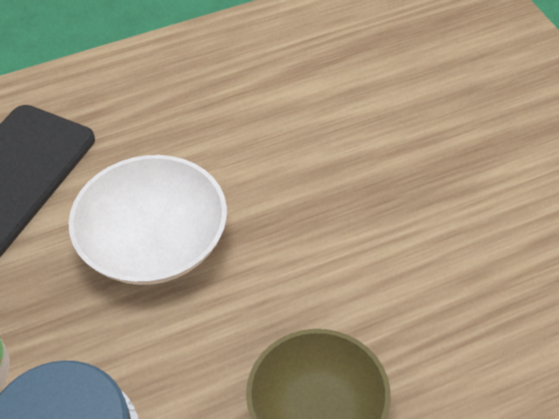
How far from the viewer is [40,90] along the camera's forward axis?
2.230 ft

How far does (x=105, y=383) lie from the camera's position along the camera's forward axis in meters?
0.378

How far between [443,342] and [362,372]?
0.195ft

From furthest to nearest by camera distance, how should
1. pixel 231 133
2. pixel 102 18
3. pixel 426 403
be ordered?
pixel 102 18 → pixel 231 133 → pixel 426 403

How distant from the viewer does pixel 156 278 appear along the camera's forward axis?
1.765 feet

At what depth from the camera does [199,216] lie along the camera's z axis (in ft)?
1.944

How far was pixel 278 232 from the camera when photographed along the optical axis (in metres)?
0.594

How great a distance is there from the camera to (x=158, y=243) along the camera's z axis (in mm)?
586

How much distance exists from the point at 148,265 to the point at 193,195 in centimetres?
5.8

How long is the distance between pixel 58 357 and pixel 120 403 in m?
0.182

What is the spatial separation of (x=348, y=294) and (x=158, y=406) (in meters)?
0.137

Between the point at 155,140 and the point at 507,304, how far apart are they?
0.272 m

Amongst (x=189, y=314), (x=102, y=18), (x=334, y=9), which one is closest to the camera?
(x=189, y=314)

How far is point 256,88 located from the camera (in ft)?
2.217

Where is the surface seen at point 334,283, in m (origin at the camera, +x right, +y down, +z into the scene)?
(0.036, 0.047, 0.568)

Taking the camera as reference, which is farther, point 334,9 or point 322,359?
point 334,9

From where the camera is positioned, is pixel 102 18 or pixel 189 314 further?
pixel 102 18

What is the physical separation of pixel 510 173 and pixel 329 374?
204mm

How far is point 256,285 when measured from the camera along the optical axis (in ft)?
1.866

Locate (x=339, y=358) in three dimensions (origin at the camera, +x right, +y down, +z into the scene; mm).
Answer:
(35, 88, 522)

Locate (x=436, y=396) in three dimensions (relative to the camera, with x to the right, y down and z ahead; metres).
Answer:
(0.092, 0.110, 0.519)

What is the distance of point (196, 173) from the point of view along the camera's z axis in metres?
0.591
